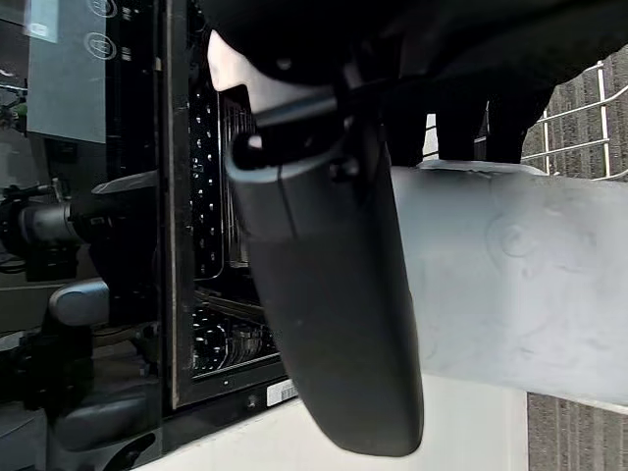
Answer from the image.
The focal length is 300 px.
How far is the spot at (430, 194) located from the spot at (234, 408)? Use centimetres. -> About 26.5cm
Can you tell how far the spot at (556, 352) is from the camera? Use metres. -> About 0.079m
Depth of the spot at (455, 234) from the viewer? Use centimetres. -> About 8.1cm
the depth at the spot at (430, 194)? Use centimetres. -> About 8.6cm
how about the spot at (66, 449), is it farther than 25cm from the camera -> No
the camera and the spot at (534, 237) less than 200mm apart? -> Yes
